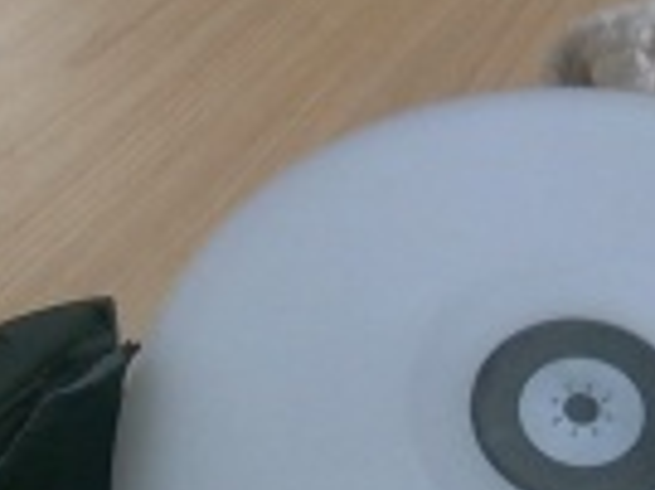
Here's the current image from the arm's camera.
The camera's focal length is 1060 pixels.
The range from the camera to the spot at pixel [240, 400] is 8.3 centimetres.
Between the spot at pixel [206, 31] and the spot at pixel [424, 366], the greater distance from the camera belongs to the spot at pixel [206, 31].
The range from the camera to the spot at pixel [50, 327] is 8.5 centimetres.
Seen from the camera, the spot at pixel [293, 385] lies at a depth of 9.0 centimetres.
The distance between the camera and the spot at pixel [312, 240] comes out to 8.7 centimetres.
The spot at pixel [638, 312] lies at roughly 7.8 centimetres from the camera.
As the crow flies, the spot at pixel [50, 327] to the spot at pixel [293, 385] is 2.0 centimetres.
